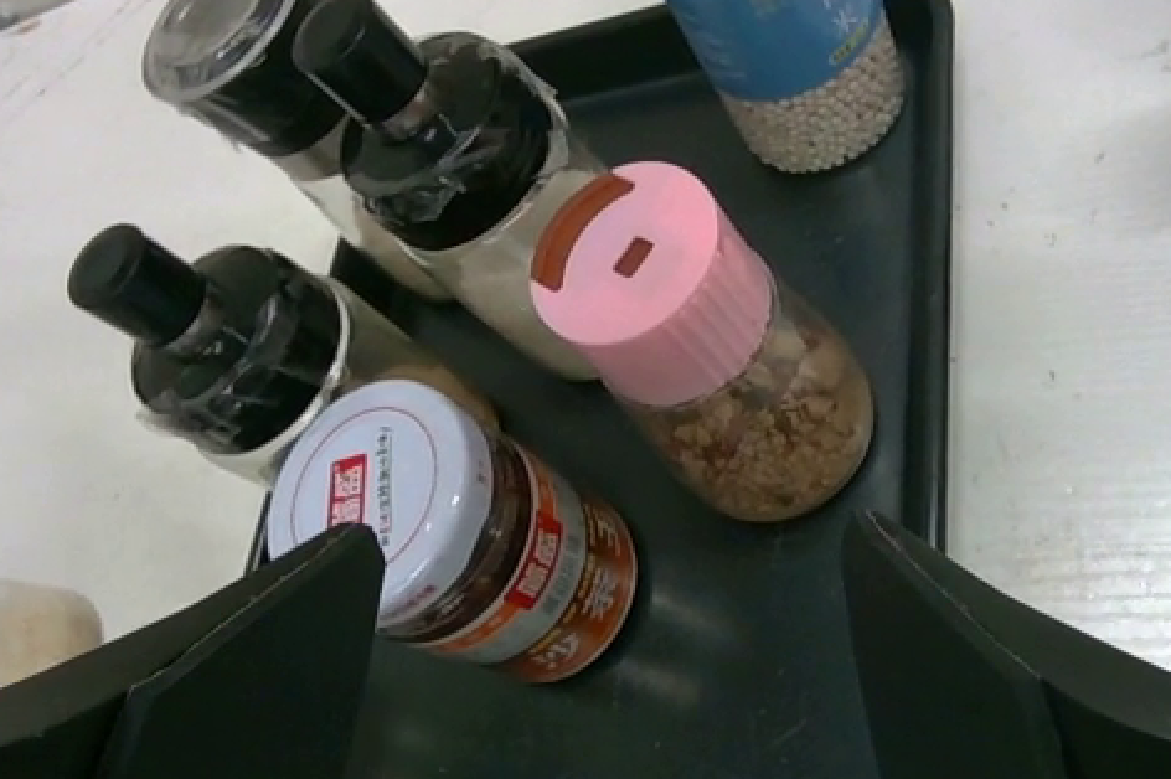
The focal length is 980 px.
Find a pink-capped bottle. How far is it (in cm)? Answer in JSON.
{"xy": [663, 293], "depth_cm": 20.5}
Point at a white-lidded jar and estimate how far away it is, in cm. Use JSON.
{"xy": [427, 529], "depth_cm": 22.3}
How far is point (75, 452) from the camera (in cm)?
46.2
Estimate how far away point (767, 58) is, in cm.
28.4
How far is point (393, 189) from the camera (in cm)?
25.4
